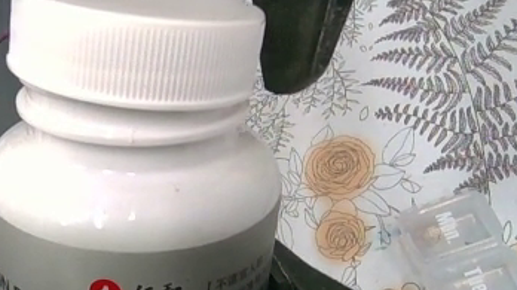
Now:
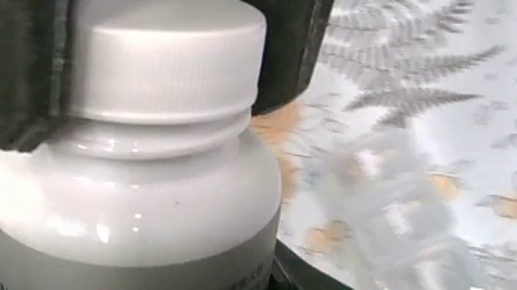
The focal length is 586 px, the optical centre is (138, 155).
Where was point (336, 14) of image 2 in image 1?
[420, 76]
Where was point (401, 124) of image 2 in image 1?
[485, 189]
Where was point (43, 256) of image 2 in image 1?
moved
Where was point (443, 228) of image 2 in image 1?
out of view
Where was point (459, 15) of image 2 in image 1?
out of view
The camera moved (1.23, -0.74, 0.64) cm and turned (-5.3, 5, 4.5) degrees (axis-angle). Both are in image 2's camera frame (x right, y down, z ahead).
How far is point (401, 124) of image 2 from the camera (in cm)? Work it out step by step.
Match in image 1: (485, 189)
Lens distortion: small
Corrected for the turn = (485, 189) rotated by (5.3, -5, -4.5) degrees = (419, 110)
Parallax in x = 419 - 401 = 18 px
Pixels from centre = 419 - 138 = 281 px
Depth = (focal length × move right - pixels from centre × move ahead) / parallax = (586 × 1.23 - 281 × 0.64) / 18 = (720.78 - 179.84) / 18 = 540.94 / 18 = 30.1 cm
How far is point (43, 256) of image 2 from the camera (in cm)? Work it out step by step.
Match in image 1: it moved, so can't triangulate
Estimated depth ≈ 8.3 cm
